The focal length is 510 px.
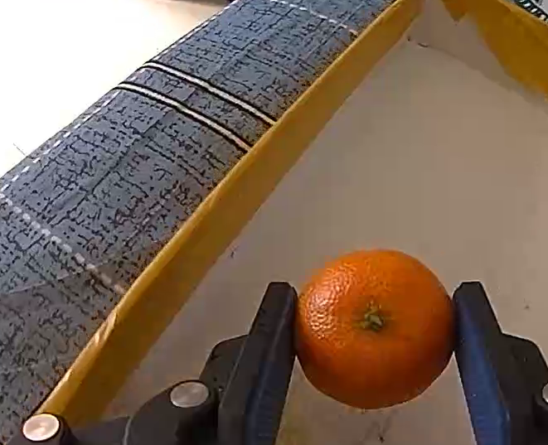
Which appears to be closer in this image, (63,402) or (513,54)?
(63,402)

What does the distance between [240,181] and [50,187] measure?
0.078 metres

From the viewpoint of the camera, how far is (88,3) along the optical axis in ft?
4.255

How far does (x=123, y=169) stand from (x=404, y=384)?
125 mm

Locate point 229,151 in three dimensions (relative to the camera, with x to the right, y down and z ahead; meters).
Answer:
(-0.017, -0.026, 0.191)

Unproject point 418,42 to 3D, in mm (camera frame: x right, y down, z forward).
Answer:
(66, -84, 222)

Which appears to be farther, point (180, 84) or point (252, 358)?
point (180, 84)

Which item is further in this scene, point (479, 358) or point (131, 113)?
point (131, 113)

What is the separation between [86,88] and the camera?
1.161 meters

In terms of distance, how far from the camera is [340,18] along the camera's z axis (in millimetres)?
233

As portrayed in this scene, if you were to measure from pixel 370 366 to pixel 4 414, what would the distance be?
0.379 ft

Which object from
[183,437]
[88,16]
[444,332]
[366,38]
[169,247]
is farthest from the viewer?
[88,16]

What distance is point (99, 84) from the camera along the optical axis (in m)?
1.170

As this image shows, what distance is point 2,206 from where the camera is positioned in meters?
0.171

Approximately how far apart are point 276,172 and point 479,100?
0.110 metres

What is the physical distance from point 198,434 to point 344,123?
147 millimetres

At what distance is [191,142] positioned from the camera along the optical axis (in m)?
0.189

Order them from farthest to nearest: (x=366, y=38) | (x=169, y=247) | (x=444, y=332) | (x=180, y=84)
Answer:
(x=180, y=84)
(x=366, y=38)
(x=169, y=247)
(x=444, y=332)

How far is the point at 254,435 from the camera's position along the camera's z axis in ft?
0.256

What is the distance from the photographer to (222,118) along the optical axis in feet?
0.642

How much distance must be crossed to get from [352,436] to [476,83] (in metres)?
0.167

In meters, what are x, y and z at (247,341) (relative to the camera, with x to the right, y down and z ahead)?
(-0.006, 0.023, 0.098)

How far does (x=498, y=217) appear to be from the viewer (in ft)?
0.626
